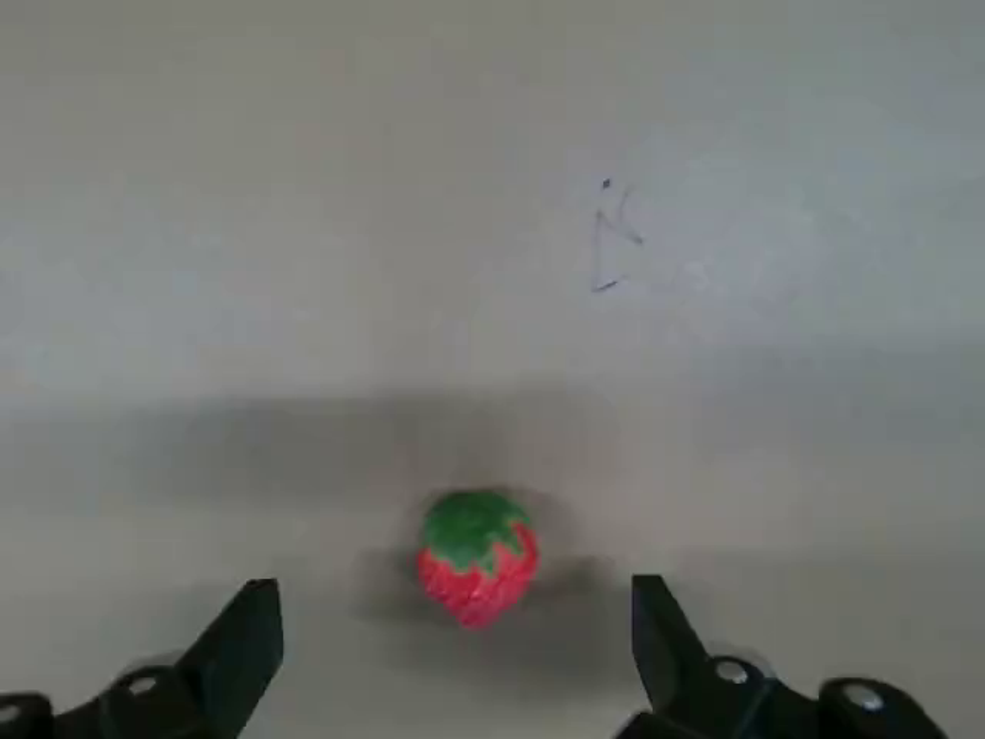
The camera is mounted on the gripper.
sideways + vertical offset from gripper axis to the small red strawberry
0.4cm right / 0.8cm up.
